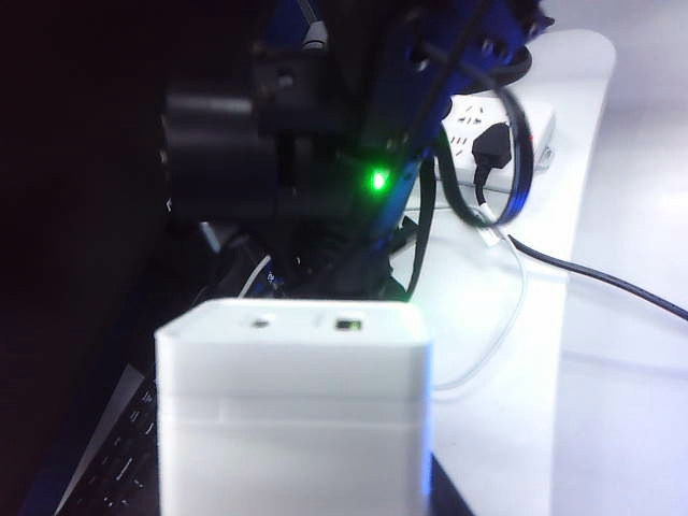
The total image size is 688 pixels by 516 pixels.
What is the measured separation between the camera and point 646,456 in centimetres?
36.9

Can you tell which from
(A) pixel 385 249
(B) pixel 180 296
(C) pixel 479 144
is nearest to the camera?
(A) pixel 385 249

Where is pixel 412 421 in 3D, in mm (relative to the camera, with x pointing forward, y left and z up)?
(73, -9, -24)

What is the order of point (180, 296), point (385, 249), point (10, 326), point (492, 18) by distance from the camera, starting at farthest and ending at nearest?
point (180, 296)
point (10, 326)
point (385, 249)
point (492, 18)

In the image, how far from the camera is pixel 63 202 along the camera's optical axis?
1.088 feet

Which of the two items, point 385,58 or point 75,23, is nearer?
point 385,58

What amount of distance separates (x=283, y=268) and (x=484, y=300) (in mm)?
211

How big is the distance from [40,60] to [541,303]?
15.66 inches

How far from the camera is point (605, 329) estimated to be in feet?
1.393

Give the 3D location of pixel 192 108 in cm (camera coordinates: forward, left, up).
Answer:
(17.3, 5.6, 5.3)

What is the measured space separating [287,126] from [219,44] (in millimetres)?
330

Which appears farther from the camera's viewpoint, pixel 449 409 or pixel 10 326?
pixel 449 409

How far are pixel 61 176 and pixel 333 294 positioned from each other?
209 millimetres

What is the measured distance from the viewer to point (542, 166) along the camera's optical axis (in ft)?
1.509

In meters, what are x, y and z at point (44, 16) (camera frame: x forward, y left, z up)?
(0.306, 0.194, 0.153)

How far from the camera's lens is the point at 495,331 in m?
0.404

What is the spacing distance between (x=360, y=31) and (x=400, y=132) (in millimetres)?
37

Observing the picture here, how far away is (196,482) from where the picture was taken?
7.4 centimetres

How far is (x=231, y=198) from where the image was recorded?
0.183m

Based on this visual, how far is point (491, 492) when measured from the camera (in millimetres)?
345

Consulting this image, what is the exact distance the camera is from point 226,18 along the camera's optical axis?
0.459 metres

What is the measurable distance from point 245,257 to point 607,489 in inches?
15.26

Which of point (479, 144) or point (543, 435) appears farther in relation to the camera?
point (479, 144)
